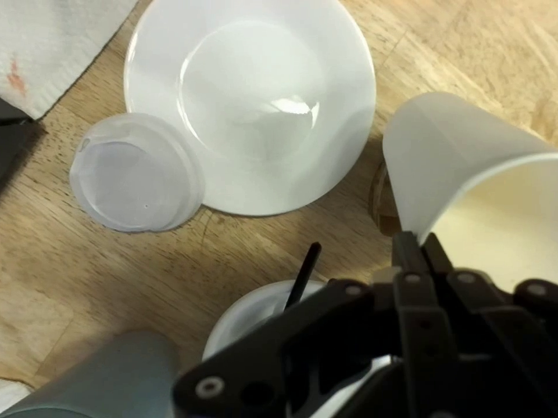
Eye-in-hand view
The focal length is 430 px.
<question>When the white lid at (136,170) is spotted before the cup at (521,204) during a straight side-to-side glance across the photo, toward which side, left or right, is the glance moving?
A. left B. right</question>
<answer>B</answer>
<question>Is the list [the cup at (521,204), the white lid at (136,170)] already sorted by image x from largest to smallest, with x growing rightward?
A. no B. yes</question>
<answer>B</answer>
